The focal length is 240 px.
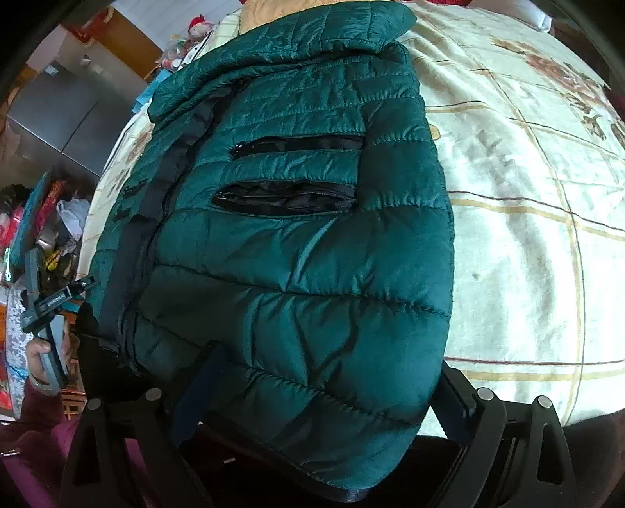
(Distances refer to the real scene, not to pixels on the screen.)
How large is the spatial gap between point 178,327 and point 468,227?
0.188 m

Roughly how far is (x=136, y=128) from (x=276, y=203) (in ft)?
2.794

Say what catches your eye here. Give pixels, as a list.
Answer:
- grey cabinet [66,113]

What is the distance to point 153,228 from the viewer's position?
0.187 m

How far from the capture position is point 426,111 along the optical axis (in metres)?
0.148

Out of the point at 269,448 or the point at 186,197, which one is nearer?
the point at 269,448

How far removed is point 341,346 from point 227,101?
300mm

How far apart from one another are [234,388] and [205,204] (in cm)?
13.4

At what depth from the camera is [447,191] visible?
4.98 inches

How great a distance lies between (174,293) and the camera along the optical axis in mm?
148

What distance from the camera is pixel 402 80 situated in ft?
0.439

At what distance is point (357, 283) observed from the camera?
101 millimetres

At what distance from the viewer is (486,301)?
0.104 meters

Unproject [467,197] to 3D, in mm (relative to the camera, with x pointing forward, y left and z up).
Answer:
(121, -94, 49)

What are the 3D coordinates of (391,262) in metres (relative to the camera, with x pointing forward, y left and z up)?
(0.097, -0.032, 0.006)

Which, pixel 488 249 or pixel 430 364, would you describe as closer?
pixel 430 364

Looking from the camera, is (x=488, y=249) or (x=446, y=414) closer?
(x=446, y=414)

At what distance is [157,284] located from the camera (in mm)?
158
